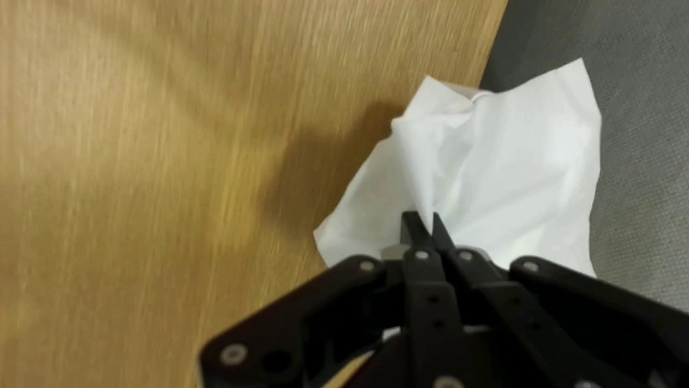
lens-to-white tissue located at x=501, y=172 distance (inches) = 7.0
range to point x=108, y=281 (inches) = 8.7
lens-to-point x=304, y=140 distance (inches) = 8.9
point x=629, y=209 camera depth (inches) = 9.7
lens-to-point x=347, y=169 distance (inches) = 9.6
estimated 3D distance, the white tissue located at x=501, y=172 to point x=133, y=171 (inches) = 7.2
